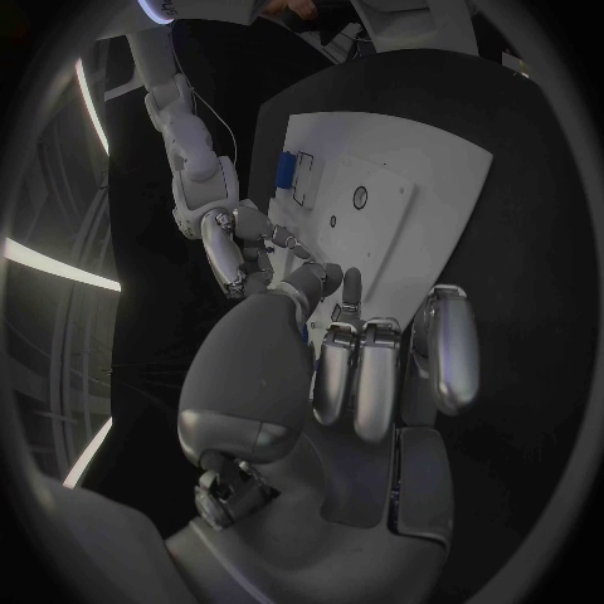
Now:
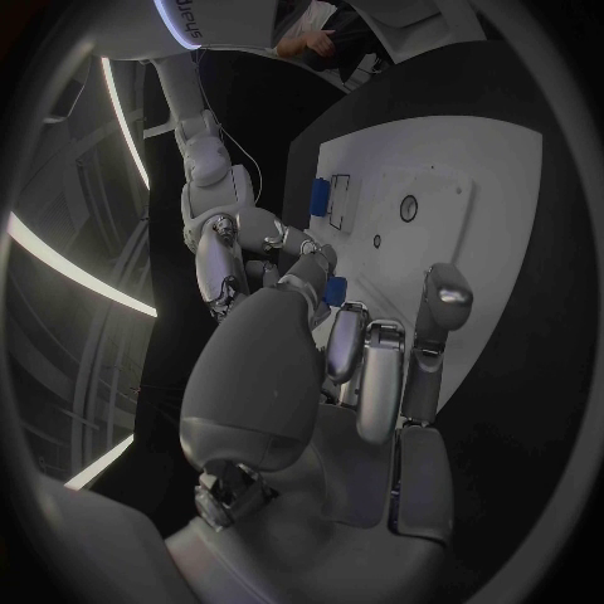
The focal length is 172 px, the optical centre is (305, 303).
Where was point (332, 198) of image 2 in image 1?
[297, 173]
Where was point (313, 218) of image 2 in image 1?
[279, 190]
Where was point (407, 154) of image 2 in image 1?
[365, 147]
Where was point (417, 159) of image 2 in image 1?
[373, 154]
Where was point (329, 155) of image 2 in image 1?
[296, 129]
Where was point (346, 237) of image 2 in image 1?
[308, 213]
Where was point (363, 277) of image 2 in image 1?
[319, 251]
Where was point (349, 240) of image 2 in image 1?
[310, 216]
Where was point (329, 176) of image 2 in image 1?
[295, 151]
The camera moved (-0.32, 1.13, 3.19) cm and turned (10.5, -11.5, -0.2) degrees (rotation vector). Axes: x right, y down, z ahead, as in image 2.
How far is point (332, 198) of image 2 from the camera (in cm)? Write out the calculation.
Same point in image 1: (297, 173)
Lens distortion: too large to triangulate
Estimated depth ≈ 26.3 cm
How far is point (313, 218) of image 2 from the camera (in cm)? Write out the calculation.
Same point in image 1: (279, 190)
Lens distortion: too large to triangulate
Estimated depth ≈ 37.2 cm
